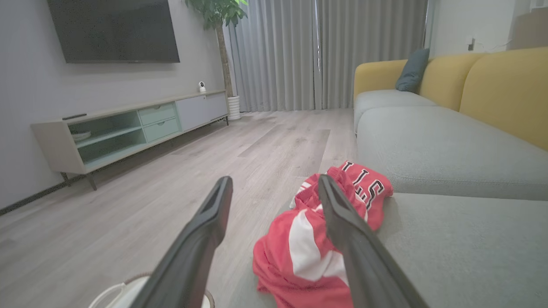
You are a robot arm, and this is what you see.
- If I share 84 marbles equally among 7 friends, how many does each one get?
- Each friend gets 12 marbles.
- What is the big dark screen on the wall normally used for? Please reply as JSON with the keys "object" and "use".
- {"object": "television", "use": "watching shows and films"}
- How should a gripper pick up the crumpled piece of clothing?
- Pinch a thick fold of the fabric gently and lift it slowly so it doesn't snag or slip.
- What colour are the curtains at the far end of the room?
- Grey
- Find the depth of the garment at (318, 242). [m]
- 0.25 m
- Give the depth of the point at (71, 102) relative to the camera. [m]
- 1.62 m
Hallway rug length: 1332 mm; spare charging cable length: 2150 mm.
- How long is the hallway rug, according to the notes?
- The hallway rug is 1332 mm long.
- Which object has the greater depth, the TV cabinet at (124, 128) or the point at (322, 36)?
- The point at (322, 36)
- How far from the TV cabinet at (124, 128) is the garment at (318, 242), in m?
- 2.10 m
